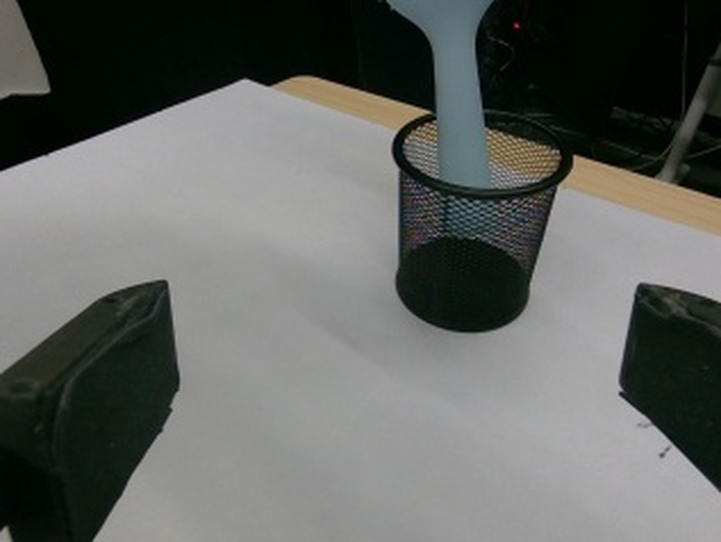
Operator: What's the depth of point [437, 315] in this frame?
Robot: 11.3 inches
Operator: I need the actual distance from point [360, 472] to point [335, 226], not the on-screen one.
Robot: 7.5 inches
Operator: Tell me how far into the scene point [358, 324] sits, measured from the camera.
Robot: 11.6 inches
